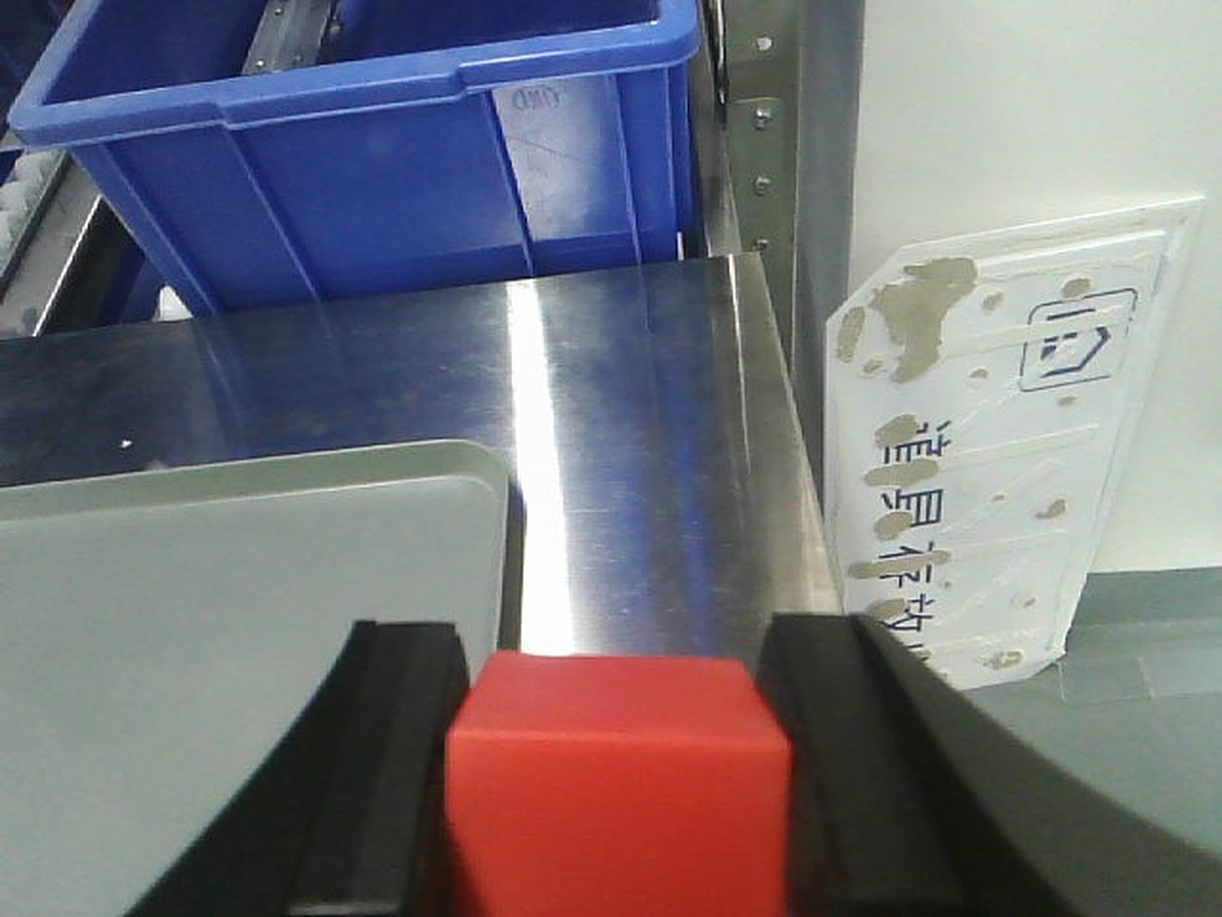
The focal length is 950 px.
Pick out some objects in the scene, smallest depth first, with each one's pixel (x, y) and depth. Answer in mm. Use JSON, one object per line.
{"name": "gray tray", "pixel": [161, 633], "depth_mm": 409}
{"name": "blue plastic bin", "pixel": [443, 142], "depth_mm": 502}

